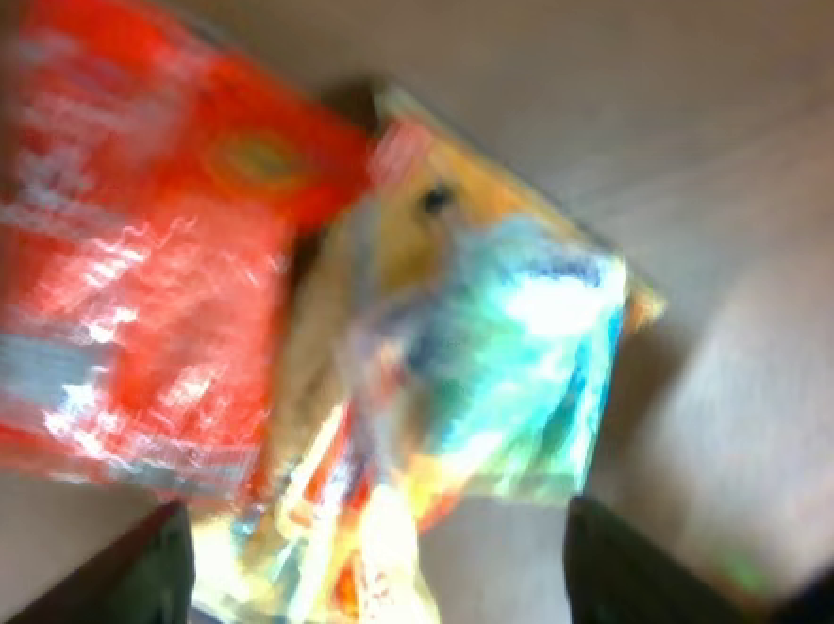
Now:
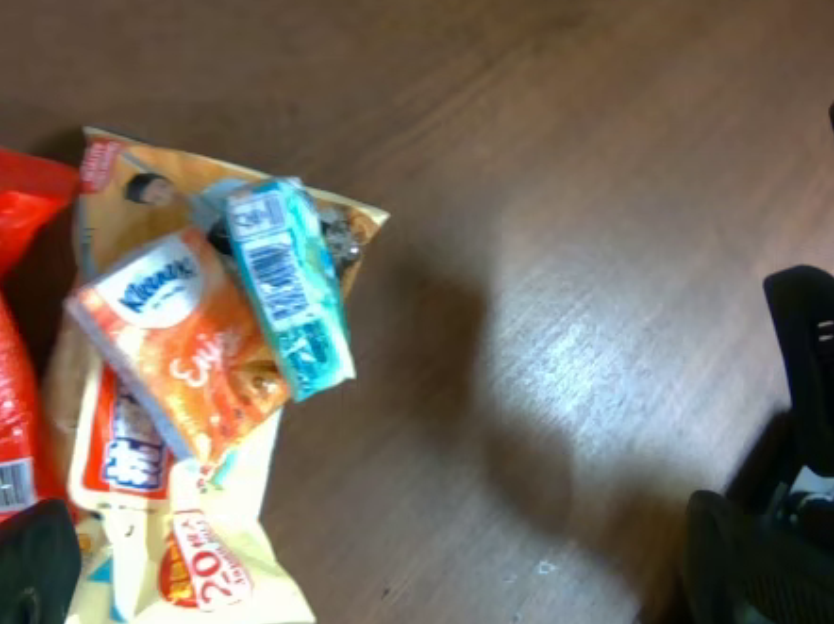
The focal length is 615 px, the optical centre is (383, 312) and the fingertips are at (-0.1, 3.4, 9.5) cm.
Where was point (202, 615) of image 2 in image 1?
out of view
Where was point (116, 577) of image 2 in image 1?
[298, 580]
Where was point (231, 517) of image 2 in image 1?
[394, 556]
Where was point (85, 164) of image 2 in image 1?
[382, 148]
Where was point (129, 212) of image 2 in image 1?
[412, 236]
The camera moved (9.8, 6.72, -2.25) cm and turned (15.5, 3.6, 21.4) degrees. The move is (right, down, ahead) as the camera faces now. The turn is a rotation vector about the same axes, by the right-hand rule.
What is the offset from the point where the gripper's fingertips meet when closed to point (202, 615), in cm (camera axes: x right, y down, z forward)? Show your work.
Same point in image 1: out of view, so can't triangulate
Depth by eye: about 21.7 cm
Right of the camera = (x - centre x) * depth / focal length = (202 - 383) * 21.7 / 615 = -6.4 cm
Down from the camera = (y - centre y) * depth / focal length = (615 - 312) * 21.7 / 615 = 10.7 cm
From the fingertips = (right, down, depth) - fingertips = (-6.4, 10.7, 21.7) - (-0.1, 3.4, 9.5) = (-6.3, 7.3, 12.2) cm
Would the fingertips close on that exact spot? no
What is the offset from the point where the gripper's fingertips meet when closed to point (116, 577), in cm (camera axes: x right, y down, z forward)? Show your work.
Same point in image 1: (298, 580)
Lens distortion: small
With the camera's turn undone = (298, 580) rotated by (-15.5, -3.6, -21.4) degrees = (399, 834)
Shift in x = 399 - 116 = 283 px
Pixels from centre = 399 - 383 = 16 px
Depth = (focal length * move right - pixels from centre * move ahead) / shift = (615 * 9.8 - 16 * (-2.25)) / 283 = (6027 - (-36)) / 283 = 6063 / 283 = 21.4 cm
Right of the camera = (x - centre x) * depth / focal length = (116 - 383) * 21.4 / 615 = -9.3 cm
Down from the camera = (y - centre y) * depth / focal length = (577 - 312) * 21.4 / 615 = 9.2 cm
From the fingertips = (right, down, depth) - fingertips = (-9.3, 9.2, 21.4) - (-0.1, 3.4, 9.5) = (-9.2, 5.8, 11.9) cm
Would the fingertips close on that exact spot? no
